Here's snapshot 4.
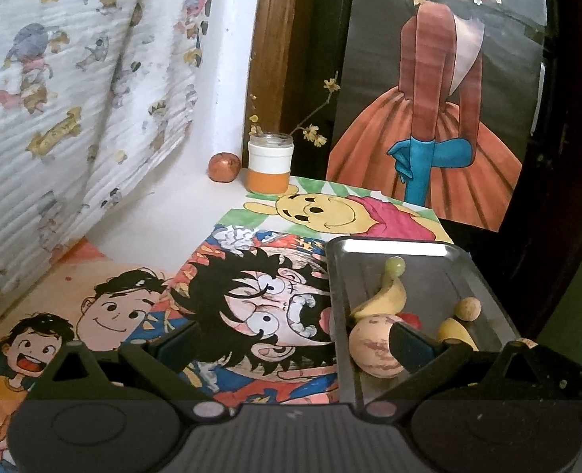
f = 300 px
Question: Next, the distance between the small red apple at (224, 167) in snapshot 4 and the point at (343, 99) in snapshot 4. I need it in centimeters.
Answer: Approximately 39.8 centimetres

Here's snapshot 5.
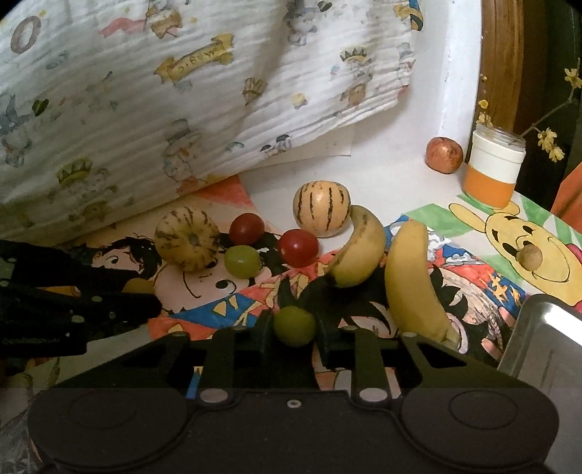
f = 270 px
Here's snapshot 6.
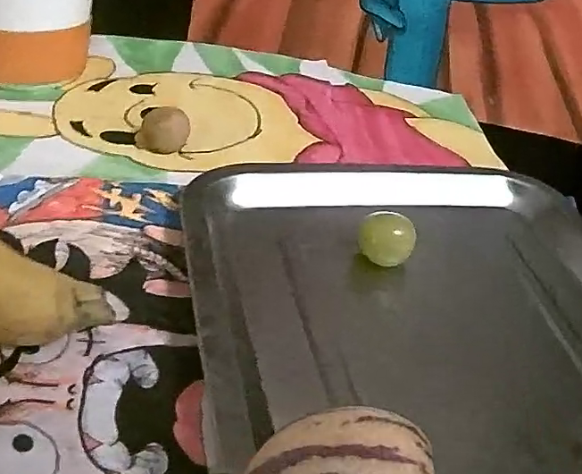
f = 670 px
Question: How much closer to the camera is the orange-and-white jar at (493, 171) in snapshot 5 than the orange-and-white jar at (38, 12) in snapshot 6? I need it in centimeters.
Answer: 13.0 centimetres

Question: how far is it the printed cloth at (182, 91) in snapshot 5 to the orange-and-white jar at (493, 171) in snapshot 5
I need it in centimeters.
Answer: Approximately 37.3 centimetres

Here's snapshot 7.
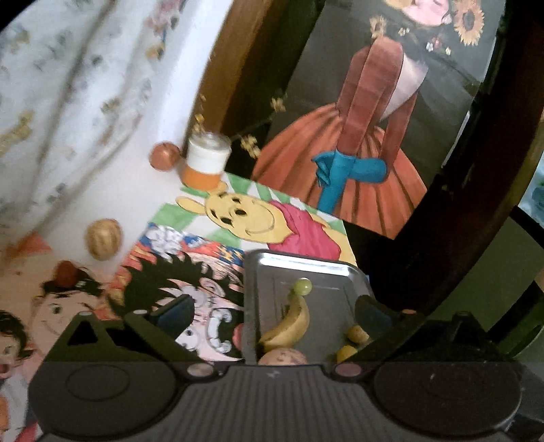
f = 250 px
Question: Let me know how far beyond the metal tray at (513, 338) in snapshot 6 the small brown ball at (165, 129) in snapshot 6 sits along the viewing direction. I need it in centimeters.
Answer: Approximately 10.5 centimetres

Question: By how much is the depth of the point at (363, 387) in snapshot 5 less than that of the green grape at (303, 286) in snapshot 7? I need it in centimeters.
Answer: 28.4 centimetres

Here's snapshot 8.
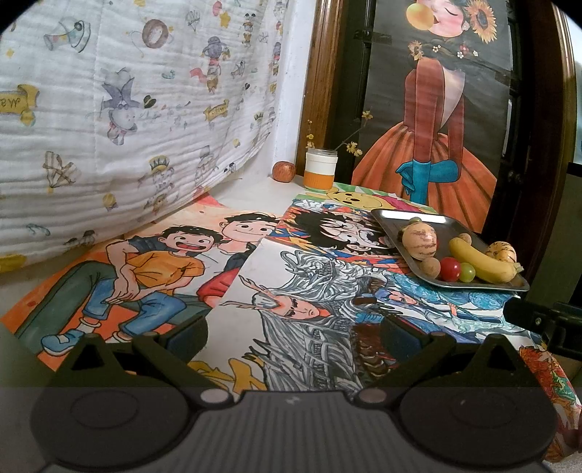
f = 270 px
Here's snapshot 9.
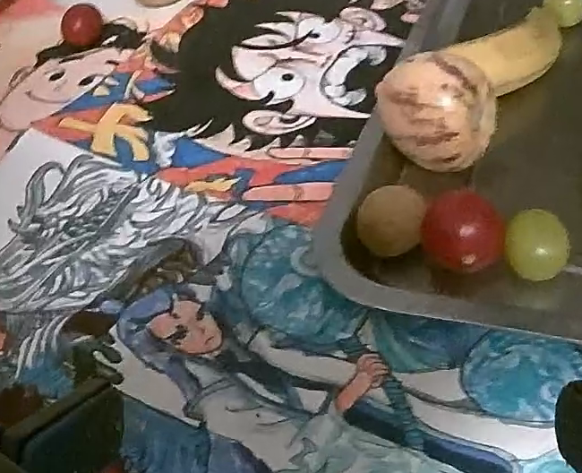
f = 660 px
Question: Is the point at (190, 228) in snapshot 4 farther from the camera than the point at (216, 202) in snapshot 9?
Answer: Yep

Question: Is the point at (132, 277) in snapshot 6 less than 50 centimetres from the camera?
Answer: Yep

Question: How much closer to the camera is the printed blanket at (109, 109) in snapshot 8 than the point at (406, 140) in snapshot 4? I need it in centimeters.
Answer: 57.1 centimetres

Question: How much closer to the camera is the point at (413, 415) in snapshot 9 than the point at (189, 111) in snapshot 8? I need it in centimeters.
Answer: 6.7 centimetres

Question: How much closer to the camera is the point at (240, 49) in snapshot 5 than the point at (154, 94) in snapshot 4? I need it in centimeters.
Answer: 14.5 centimetres

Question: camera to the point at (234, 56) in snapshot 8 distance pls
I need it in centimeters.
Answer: Approximately 33.2 centimetres

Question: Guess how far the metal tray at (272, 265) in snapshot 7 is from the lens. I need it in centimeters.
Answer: Approximately 37.9 centimetres

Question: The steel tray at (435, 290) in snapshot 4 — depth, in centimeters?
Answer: Approximately 31.7 centimetres

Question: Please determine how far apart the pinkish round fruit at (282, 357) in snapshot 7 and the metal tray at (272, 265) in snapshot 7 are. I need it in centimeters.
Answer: Approximately 18.3 centimetres

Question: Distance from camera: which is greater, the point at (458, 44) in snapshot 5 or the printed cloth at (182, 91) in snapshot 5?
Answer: The point at (458, 44) in snapshot 5

